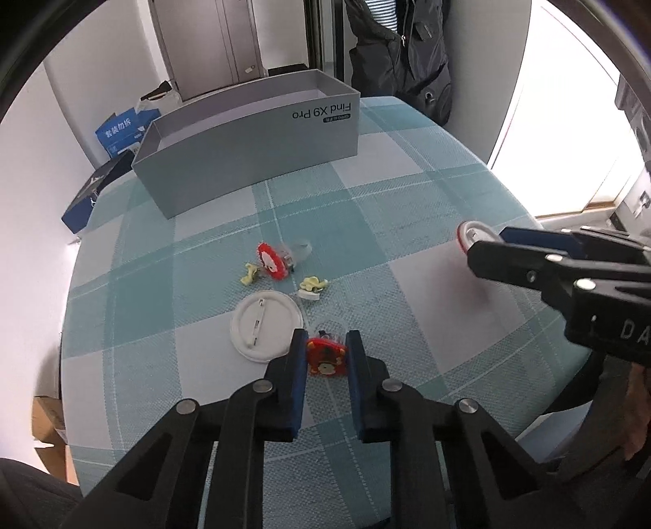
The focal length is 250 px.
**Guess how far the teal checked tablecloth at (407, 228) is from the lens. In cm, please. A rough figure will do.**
About 16 centimetres.

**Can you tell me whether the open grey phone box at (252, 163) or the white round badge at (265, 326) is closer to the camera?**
The white round badge is closest.

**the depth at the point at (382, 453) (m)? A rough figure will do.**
About 0.10 metres.

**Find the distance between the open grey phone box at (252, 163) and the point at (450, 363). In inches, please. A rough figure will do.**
I get 8 inches.

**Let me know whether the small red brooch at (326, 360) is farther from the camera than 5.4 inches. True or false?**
False

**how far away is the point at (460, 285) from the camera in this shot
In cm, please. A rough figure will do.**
Looks like 14 centimetres.

